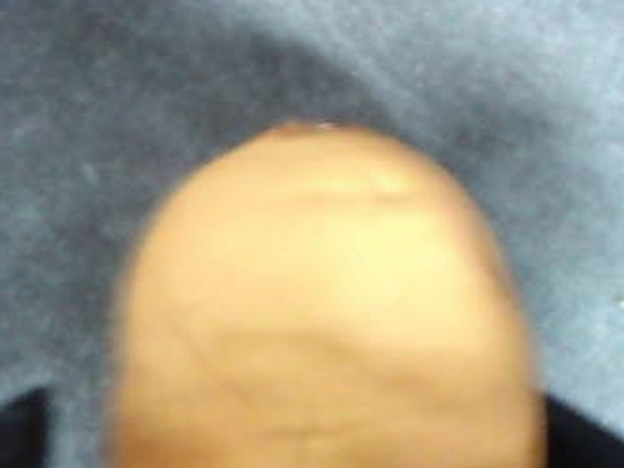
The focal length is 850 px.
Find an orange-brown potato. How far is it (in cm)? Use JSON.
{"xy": [322, 388], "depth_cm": 9.7}
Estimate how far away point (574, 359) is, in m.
0.156
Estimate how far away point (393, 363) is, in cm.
9.8
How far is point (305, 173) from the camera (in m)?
0.106
